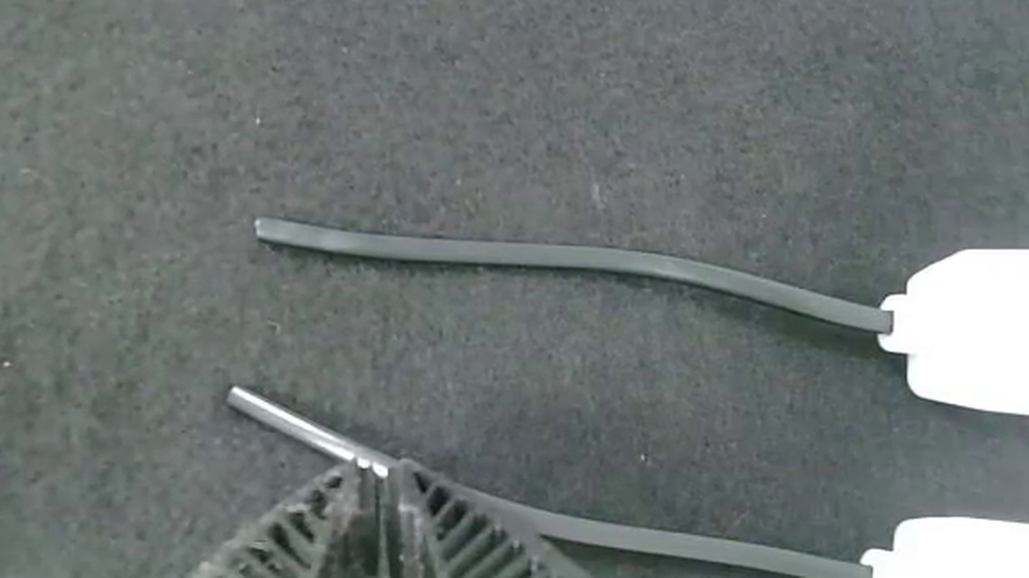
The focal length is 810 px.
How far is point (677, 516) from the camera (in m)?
0.164
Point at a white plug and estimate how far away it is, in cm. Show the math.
Pixel: (963, 309)
Opposite edges: (953, 255), (953, 402)
Size in the image = 402 − 255 = 147 px
Actual size ≈ 3.0 cm
Distance from the camera = focal length × actual size / size in the image = 810 × 3.0 / 147 = 16.5 cm
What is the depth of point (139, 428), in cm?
16.4
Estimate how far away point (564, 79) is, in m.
0.182
